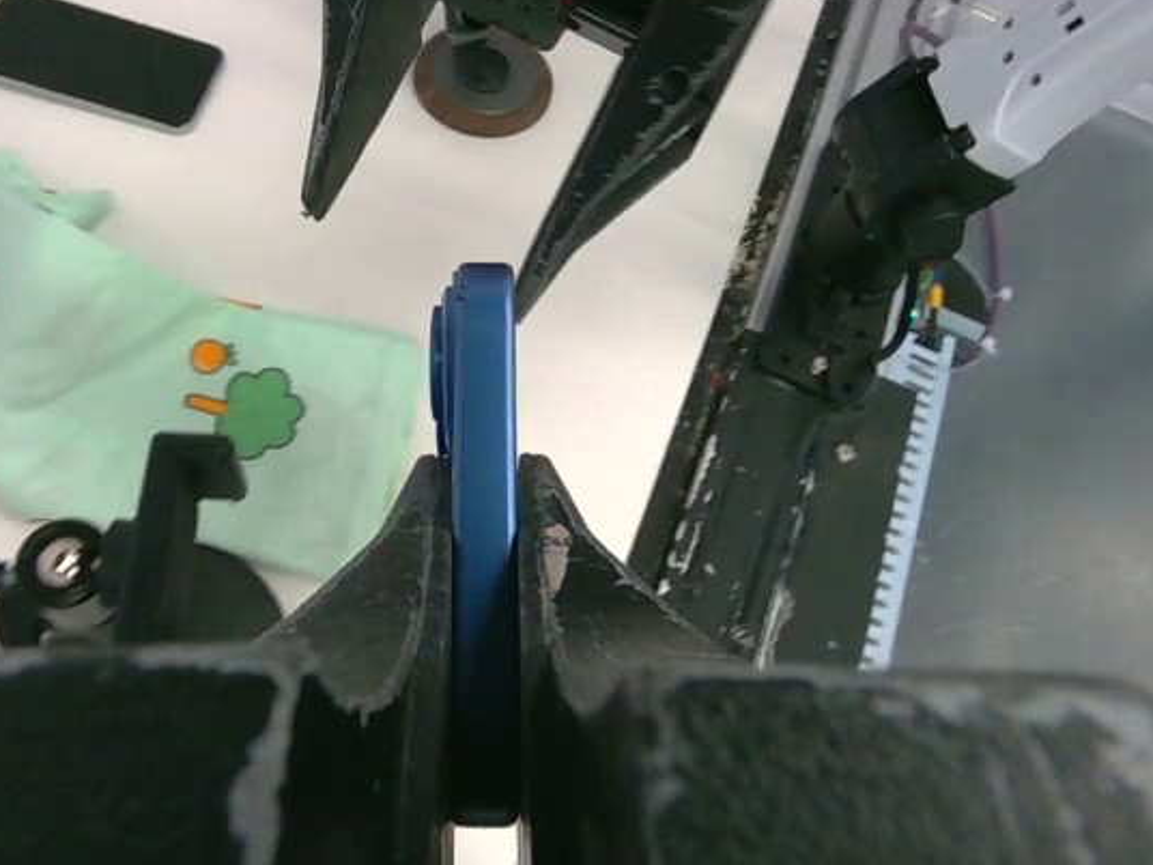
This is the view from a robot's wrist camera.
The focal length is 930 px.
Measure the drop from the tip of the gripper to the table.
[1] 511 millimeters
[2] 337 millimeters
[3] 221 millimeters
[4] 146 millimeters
2
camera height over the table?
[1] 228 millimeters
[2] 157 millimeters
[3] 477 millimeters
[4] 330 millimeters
3
